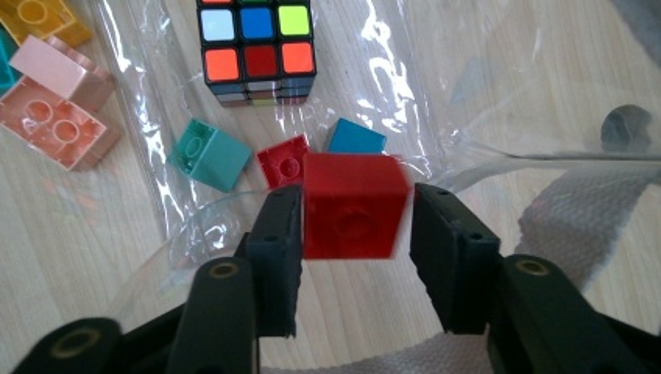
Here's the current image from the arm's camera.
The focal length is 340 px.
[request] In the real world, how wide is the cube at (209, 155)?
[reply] 4.1 cm.
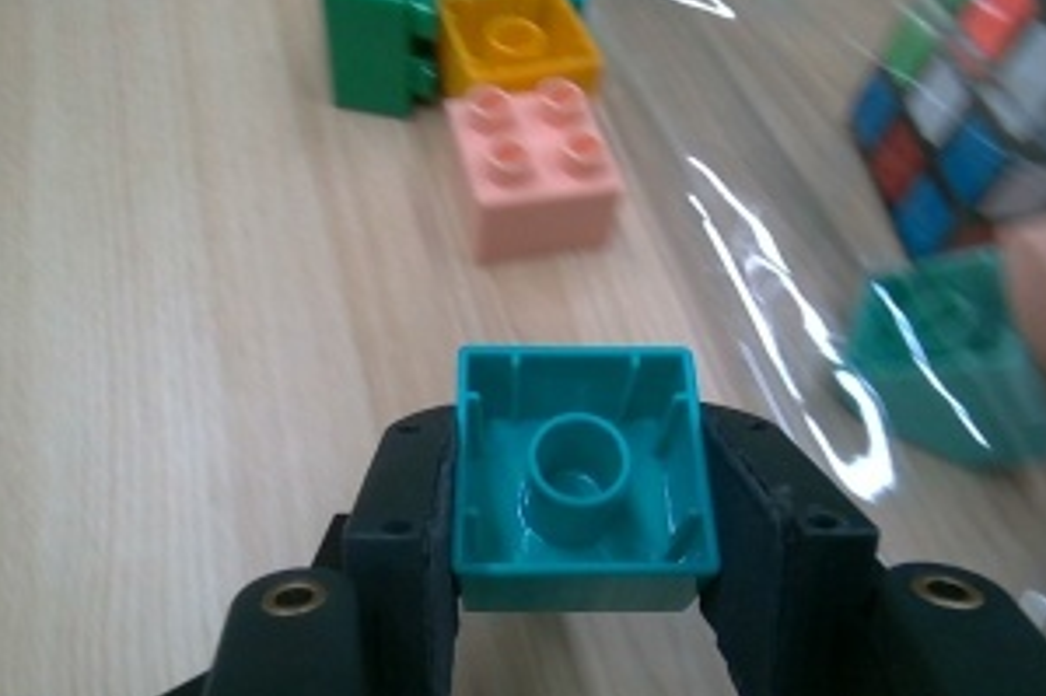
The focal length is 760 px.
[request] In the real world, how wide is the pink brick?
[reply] 2.9 cm.
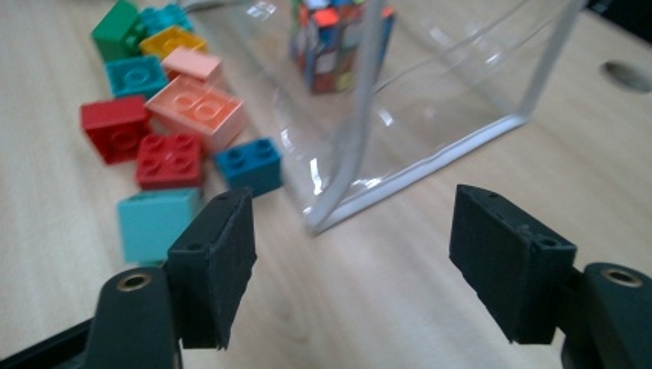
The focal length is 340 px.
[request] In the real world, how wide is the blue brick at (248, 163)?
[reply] 3.1 cm.
